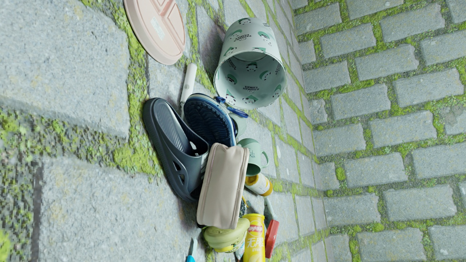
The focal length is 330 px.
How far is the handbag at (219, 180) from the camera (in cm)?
84.0
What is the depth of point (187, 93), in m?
0.837
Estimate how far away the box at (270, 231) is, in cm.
113.3
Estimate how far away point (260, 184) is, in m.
1.152
